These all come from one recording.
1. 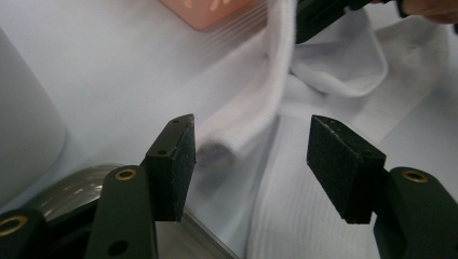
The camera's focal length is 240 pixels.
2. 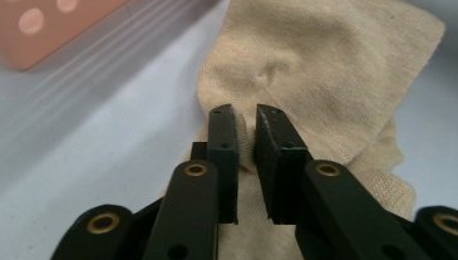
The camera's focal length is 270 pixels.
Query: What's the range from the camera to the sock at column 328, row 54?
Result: 3.9 inches.
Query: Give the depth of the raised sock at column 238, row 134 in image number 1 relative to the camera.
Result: 5.0 inches.
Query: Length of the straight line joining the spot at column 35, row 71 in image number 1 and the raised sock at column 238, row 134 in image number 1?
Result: 5.4 inches.
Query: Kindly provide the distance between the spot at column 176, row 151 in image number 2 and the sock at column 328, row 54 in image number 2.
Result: 2.7 inches.
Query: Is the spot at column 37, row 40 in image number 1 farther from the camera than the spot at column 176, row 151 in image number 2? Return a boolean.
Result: True
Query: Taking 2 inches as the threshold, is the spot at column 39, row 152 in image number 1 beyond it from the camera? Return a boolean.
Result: True
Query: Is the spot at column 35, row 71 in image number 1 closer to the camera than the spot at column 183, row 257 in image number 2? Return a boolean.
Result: False
